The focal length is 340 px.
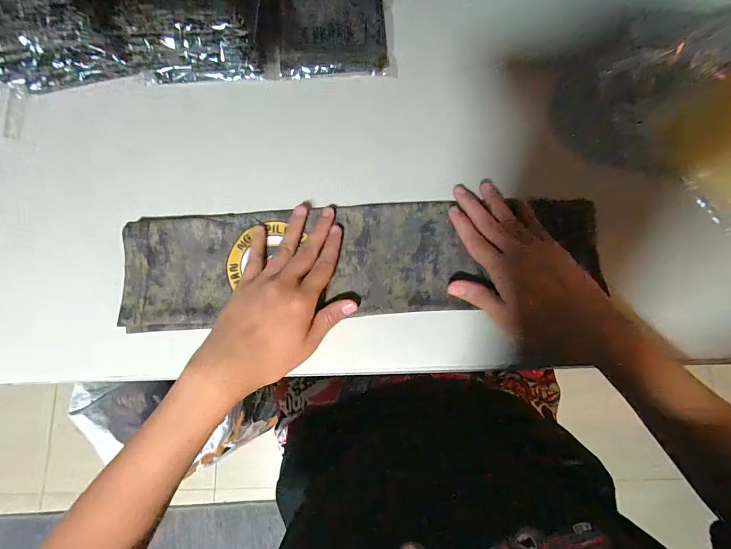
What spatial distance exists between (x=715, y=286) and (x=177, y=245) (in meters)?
0.55

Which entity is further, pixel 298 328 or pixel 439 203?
pixel 439 203

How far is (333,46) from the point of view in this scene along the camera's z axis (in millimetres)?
387

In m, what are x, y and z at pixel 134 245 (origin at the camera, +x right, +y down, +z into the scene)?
(-0.232, -0.029, 0.336)

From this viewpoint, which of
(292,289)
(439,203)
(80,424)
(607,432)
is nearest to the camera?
(292,289)

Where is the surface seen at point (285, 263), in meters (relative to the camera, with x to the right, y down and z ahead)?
(-0.078, -0.011, 0.325)

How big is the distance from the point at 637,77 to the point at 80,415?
947 millimetres

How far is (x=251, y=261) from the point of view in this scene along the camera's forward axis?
334mm

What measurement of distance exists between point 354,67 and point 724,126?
0.40 m

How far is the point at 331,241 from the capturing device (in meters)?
0.34

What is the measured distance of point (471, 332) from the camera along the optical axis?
33.5 cm

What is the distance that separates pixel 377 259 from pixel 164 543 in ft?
3.60

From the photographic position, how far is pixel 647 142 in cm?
37.5

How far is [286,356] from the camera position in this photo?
0.30 m

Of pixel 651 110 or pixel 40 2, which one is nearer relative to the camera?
pixel 40 2

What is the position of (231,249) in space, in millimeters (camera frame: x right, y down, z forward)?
(-140, -26, 348)

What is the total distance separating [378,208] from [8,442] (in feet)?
5.96

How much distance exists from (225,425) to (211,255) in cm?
35.0

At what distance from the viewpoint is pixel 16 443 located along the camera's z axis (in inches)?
51.22

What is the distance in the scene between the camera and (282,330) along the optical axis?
29.4 centimetres

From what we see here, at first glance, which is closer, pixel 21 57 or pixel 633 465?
pixel 21 57

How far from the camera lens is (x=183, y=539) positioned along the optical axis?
3.074ft

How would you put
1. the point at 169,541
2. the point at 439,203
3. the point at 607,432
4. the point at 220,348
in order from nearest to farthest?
1. the point at 220,348
2. the point at 439,203
3. the point at 607,432
4. the point at 169,541
